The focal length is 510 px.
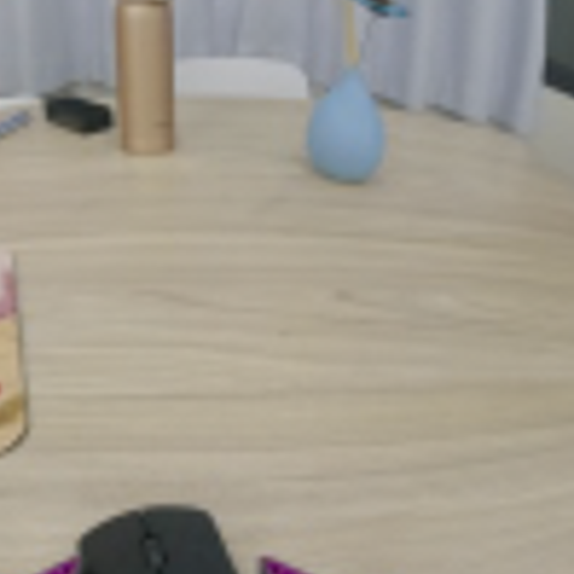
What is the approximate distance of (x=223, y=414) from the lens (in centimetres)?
25.8

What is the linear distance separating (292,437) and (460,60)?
4.435ft

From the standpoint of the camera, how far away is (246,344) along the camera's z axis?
308mm

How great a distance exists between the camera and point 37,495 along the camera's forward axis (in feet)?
0.643

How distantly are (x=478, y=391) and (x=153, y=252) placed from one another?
10.04 inches

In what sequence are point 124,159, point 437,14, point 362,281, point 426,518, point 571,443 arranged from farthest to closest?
point 437,14 > point 124,159 > point 362,281 > point 571,443 > point 426,518

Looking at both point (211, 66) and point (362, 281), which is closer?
point (362, 281)

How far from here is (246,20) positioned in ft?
3.646

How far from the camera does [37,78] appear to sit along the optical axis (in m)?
1.000

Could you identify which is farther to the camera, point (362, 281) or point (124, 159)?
point (124, 159)

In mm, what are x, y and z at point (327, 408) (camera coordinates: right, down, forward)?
(24, 66, 275)

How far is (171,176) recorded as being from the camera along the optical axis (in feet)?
1.662

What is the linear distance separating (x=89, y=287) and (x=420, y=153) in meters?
0.545

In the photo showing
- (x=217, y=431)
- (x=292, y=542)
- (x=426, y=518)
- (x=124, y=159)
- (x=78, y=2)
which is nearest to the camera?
(x=292, y=542)

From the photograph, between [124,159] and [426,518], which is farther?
[124,159]

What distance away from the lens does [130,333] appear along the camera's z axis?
29.9 cm

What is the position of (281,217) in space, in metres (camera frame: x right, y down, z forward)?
(-0.004, -0.063, 0.458)

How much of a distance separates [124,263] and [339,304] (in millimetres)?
159

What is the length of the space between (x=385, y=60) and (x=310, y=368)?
1.177 m

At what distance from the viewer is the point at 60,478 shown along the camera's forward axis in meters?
0.206

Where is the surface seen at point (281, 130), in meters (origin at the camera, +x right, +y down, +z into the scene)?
(0.000, -0.221, 0.693)

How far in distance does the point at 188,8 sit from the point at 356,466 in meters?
1.131

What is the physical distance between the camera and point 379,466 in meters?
0.246
